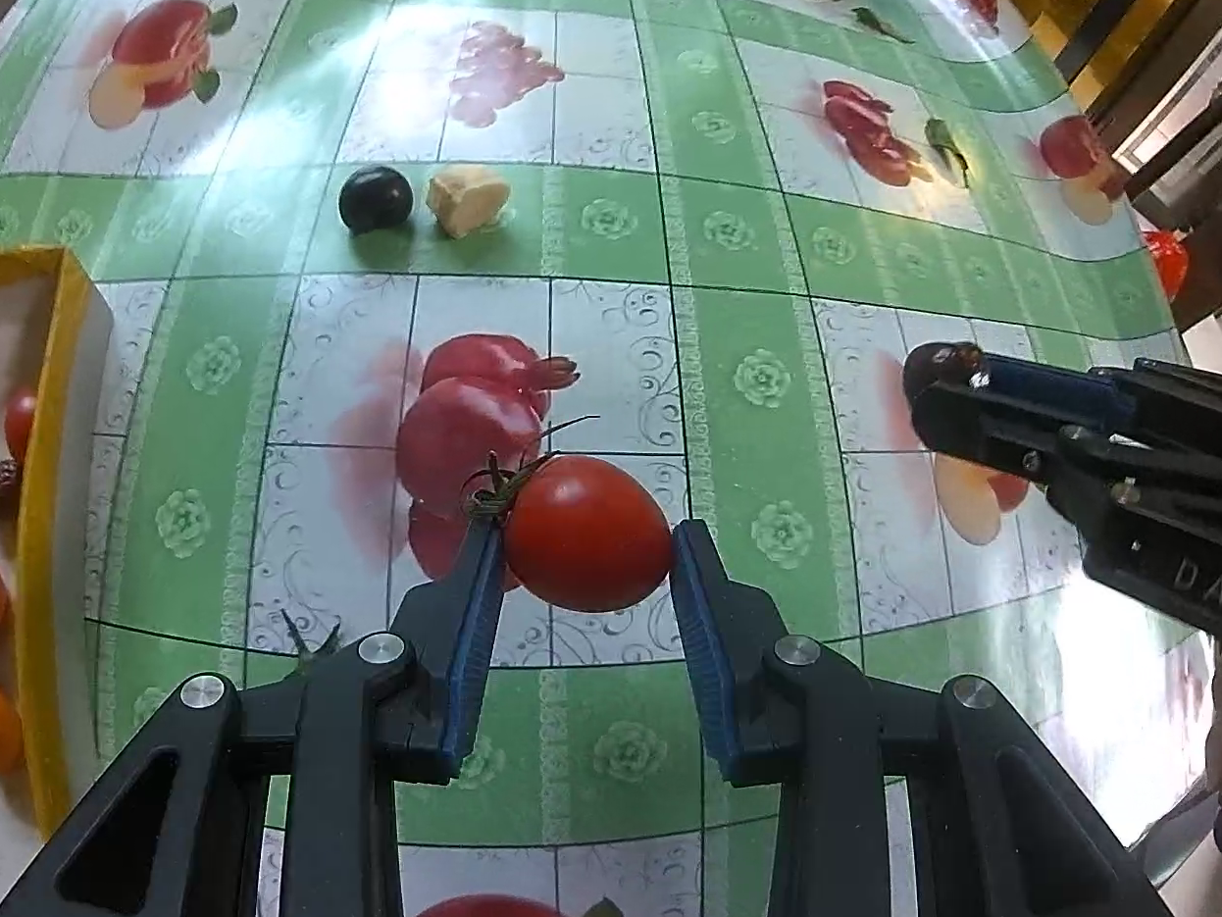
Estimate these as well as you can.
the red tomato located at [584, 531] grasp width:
32 mm
